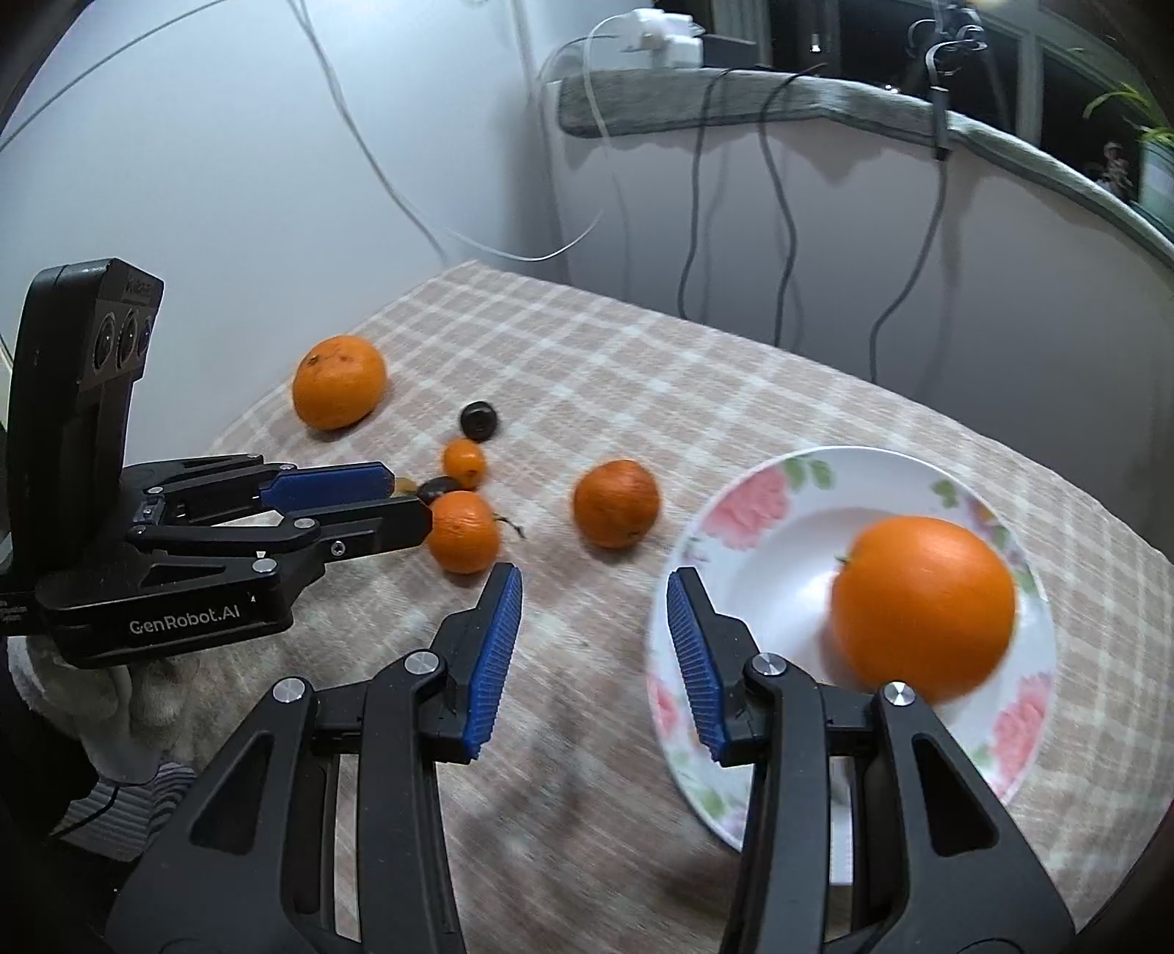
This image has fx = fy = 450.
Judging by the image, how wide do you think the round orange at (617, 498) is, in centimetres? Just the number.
3.7

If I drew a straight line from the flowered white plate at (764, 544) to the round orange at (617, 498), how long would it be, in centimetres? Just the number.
6.4

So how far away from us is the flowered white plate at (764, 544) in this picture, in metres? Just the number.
0.174

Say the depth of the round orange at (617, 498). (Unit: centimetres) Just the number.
18.2

